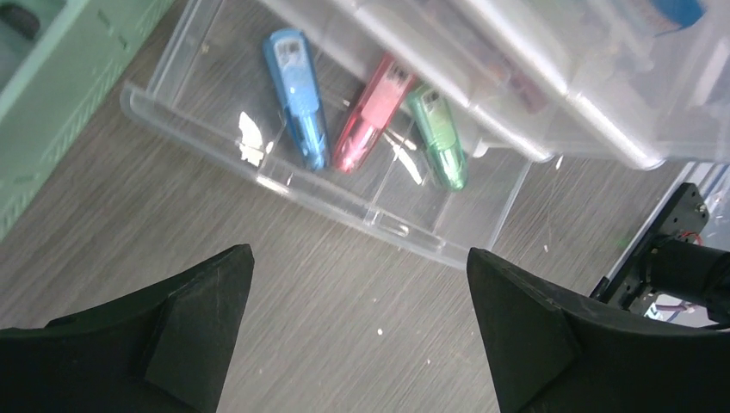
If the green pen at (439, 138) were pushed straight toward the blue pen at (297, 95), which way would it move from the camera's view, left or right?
left
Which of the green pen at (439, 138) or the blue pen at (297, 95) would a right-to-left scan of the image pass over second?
the blue pen
